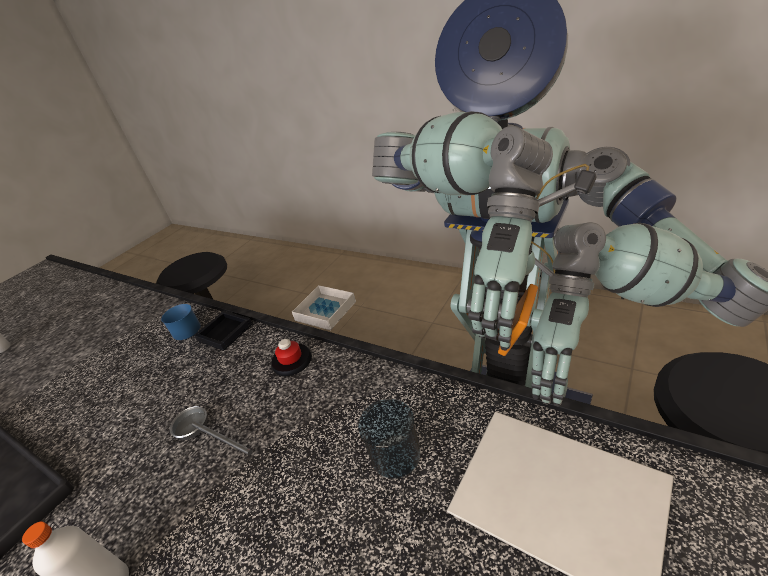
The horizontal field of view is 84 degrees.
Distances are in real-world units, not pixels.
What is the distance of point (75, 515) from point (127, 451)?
0.523ft

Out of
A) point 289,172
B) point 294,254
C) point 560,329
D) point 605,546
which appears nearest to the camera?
point 560,329

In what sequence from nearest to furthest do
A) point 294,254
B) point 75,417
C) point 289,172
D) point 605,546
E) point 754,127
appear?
point 605,546 → point 75,417 → point 754,127 → point 289,172 → point 294,254

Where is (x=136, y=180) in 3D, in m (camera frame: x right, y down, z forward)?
(-2.434, -1.057, 4.176)

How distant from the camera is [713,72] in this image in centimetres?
168.8

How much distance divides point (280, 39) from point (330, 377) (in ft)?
7.586

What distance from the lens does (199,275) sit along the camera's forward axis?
8.010ft

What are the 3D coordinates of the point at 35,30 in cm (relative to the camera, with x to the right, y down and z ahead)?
(-273.5, -202.1, 333.3)

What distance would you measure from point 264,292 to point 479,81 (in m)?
2.542

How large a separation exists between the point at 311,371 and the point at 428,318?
1.476m

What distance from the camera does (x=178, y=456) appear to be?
3.358 ft

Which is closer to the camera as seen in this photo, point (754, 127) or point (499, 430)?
point (499, 430)

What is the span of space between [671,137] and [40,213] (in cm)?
448.0

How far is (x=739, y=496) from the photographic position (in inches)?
29.00

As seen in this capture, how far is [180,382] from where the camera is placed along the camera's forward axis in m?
1.234

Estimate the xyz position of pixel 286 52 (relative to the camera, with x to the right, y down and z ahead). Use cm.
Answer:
(-59.9, -144.6, 260.8)

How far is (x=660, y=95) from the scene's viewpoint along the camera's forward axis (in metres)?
1.816

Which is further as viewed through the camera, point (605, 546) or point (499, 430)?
point (499, 430)

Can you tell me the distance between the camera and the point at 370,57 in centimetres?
235.9

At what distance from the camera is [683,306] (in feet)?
7.449

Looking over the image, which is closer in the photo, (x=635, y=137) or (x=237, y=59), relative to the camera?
(x=635, y=137)

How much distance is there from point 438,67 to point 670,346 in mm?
1883

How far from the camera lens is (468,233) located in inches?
47.46
